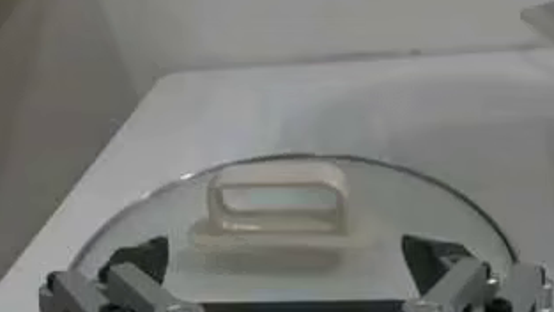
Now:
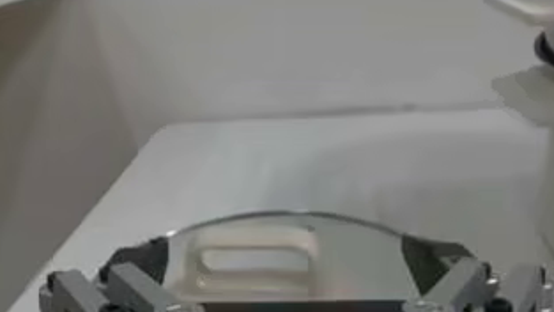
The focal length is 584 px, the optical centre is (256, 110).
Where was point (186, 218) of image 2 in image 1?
[198, 163]
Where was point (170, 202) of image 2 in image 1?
[178, 149]
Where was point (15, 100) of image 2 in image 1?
[9, 49]
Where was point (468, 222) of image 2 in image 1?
[486, 161]
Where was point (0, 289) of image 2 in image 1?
[1, 243]
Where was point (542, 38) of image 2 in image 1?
out of view
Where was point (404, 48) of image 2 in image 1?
out of view
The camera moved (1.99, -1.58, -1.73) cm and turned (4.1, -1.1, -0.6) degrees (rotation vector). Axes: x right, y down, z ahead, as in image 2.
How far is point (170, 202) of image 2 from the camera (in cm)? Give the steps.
Same point in image 1: (178, 149)
Lens distortion: small
Corrected for the turn = (178, 149) rotated by (-4.1, 1.1, 0.6) degrees = (188, 190)
Disparity in x = 188 - 170 = 18 px
Pixels from centre = 188 - 256 = -68 px
Depth = (focal length * move right - pixels from centre * move ahead) / disparity = (584 * 1.99 - (-68) * (-1.73)) / 18 = (1162.16 - 117.64) / 18 = 1044.52 / 18 = 58.0 cm
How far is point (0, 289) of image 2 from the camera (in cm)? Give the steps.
Same point in image 1: (1, 243)
Lens distortion: small
Corrected for the turn = (1, 243) rotated by (-4.1, 1.1, 0.6) degrees = (8, 284)
Disparity in x = 8 - 0 = 8 px, too small to triangulate
Depth ≈ 92.3 cm
